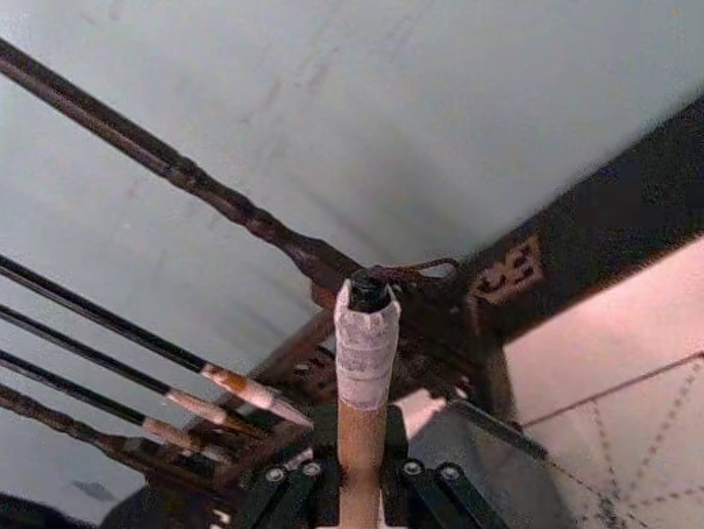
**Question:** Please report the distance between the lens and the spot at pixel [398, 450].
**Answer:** about 0.154 m

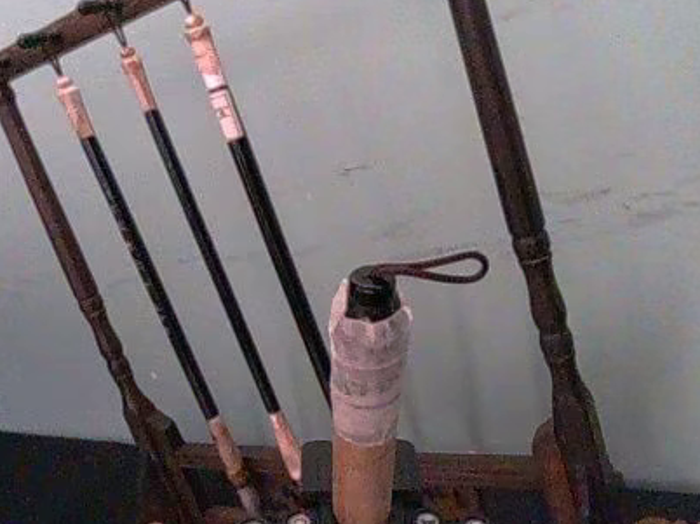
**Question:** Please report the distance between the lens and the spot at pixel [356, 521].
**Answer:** about 0.141 m

